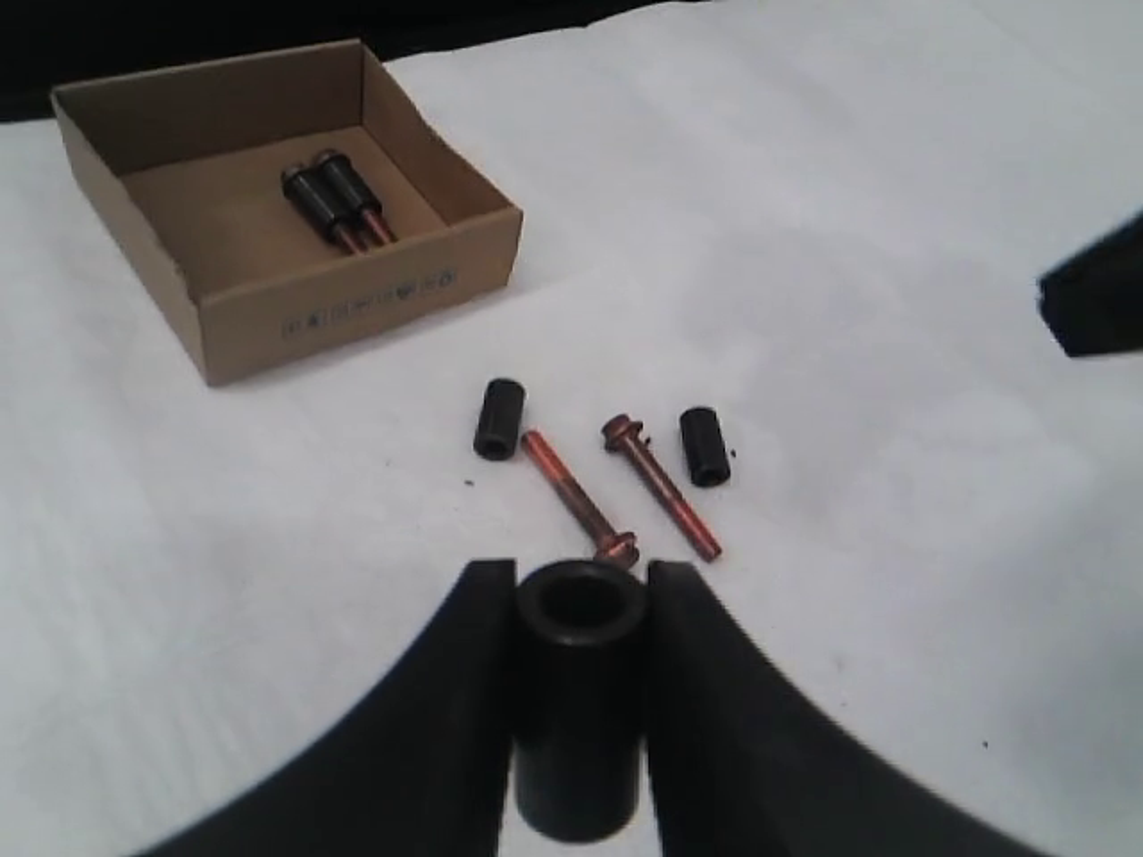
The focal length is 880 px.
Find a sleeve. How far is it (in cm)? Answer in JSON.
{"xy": [581, 716], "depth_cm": 10.2}
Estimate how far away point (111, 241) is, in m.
0.40
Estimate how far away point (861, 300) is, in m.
0.50
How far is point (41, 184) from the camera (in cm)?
41.7
